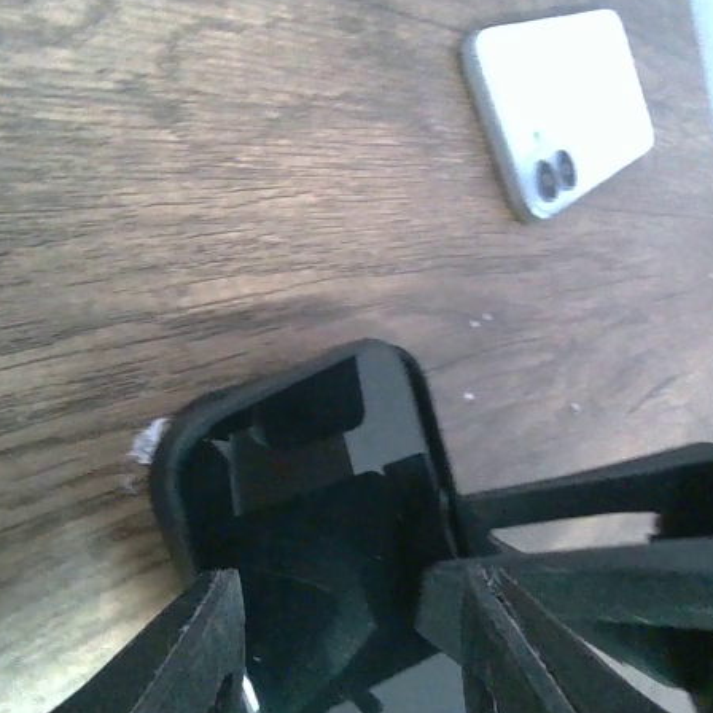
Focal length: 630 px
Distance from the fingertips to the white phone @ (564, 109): 0.229 m.
